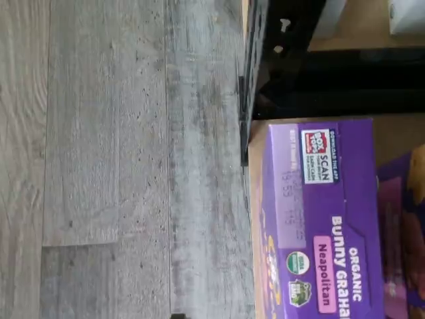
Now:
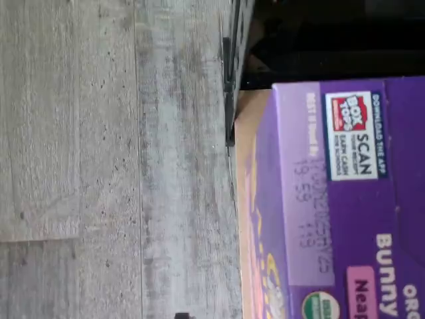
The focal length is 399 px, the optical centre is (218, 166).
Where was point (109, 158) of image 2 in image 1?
[143, 176]
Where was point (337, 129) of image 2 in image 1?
[308, 152]
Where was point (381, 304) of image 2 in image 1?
[335, 259]
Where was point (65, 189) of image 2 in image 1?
[107, 202]
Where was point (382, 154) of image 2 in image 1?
[336, 167]
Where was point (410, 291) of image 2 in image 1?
[353, 251]
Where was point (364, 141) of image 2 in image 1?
[324, 159]
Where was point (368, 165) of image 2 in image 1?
[327, 174]
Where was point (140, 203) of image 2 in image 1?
[169, 214]
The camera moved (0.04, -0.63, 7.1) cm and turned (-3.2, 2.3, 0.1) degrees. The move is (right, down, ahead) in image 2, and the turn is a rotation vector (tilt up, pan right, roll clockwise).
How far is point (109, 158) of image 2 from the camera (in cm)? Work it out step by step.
Match in image 1: (143, 176)
Lens distortion: small
Corrected for the turn = (143, 176) rotated by (3.2, -2.3, -0.1) degrees = (126, 154)
Shift in x = 126 - 109 = 17 px
Pixels from centre = 126 - 218 = -92 px
Depth = (focal length × move right - pixels from centre × move ahead) / shift = (399 × 0.04 - (-92) × 7.1) / 17 = (15.96 - (-653.2)) / 17 = 669.16 / 17 = 39.4 cm
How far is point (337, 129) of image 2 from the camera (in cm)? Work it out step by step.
Match in image 1: (308, 152)
Lens distortion: small
Corrected for the turn = (308, 152) rotated by (3.2, -2.3, -0.1) degrees = (292, 130)
Shift in x = 292 - 337 = -45 px
Pixels from centre = 292 - 218 = 74 px
Depth = (focal length × move right - pixels from centre × move ahead) / shift = (399 × 0.04 - 74 × 7.1) / (-45) = (15.96 - 525.4) / (-45) = -509.44 / (-45) = 11.3 cm
